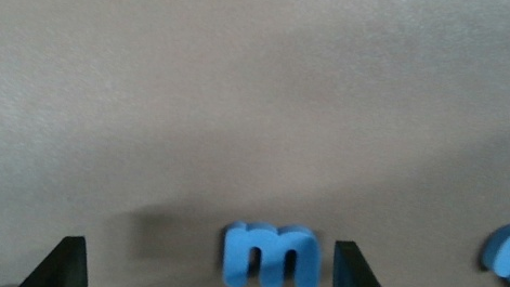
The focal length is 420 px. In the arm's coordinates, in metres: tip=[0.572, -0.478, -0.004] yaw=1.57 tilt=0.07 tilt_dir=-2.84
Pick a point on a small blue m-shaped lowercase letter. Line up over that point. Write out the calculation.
Small blue m-shaped lowercase letter: pixel (270, 257)
Going straight down, the gripper lands at: (211, 257)
Offset right in the image: about 0.023 m
Offset up in the image: about 0.003 m
Image right, in the arm's axes = (cos(yaw), sin(yaw)) = (cos(1.57), sin(1.57)) = (0.001, 1.000)
Image up, in the arm's axes = (-sin(yaw), cos(yaw)) = (-1.000, 0.001)
Move = offset right * image right + offset up * image up = 0.023 * (0.001, 1.000) + 0.003 * (-1.000, 0.001) = (-0.003, 0.023) m
New position = tip + move = (0.572, -0.478) + (-0.003, 0.023) = (0.569, -0.455) m
Distance to move = sqrt((-0.003)^2 + 0.023^2) = 0.023 m
Lined up before moving (within 0.02 m)? 0.023 >= 0.02, so no
